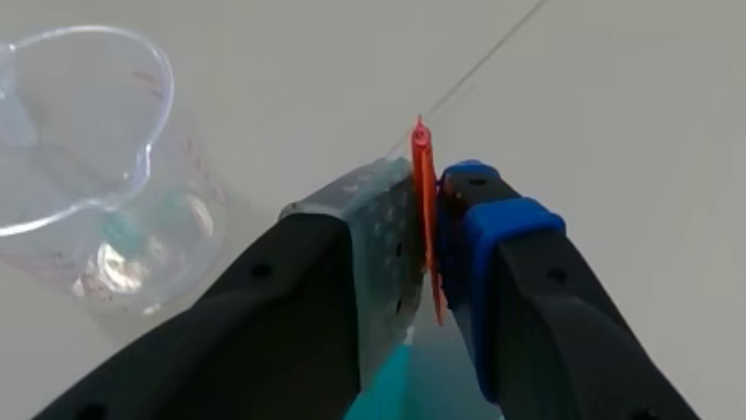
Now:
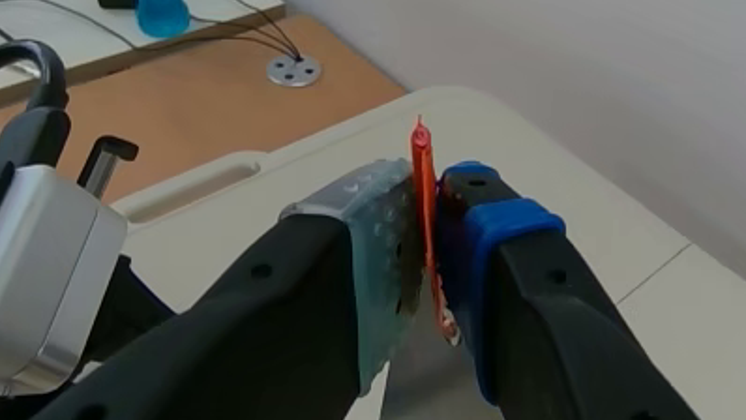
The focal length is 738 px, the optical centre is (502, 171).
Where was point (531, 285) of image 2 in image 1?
on the gripper
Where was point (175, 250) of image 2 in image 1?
[47, 7]
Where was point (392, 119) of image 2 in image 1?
out of view
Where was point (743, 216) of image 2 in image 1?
out of view
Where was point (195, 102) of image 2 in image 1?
out of view
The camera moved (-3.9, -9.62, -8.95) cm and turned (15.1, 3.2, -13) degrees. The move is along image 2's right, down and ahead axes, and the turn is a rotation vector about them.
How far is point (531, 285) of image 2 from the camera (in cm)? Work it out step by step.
Same point in image 1: it moves with the camera, so can't triangulate
Depth ≈ 9.0 cm
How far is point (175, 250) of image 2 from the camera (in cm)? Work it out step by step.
Same point in image 1: (47, 7)
Lens distortion: too large to triangulate
Depth ≈ 49.8 cm
